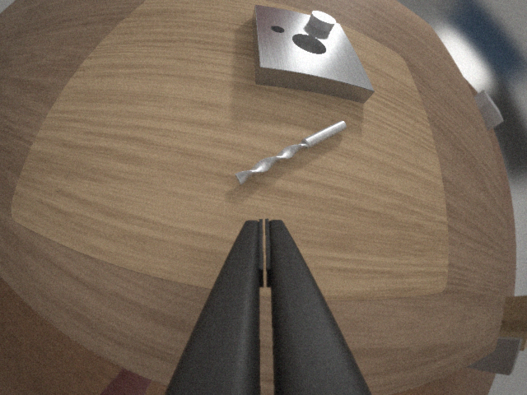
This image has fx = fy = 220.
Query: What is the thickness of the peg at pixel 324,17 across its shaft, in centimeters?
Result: 2.9 cm
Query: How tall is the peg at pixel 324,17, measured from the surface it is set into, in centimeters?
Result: 1.2 cm
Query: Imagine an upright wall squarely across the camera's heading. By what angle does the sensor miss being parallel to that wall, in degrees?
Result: 70°
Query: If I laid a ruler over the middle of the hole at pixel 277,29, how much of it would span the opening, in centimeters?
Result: 1.4 cm
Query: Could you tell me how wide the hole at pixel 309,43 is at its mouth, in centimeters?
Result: 3.5 cm
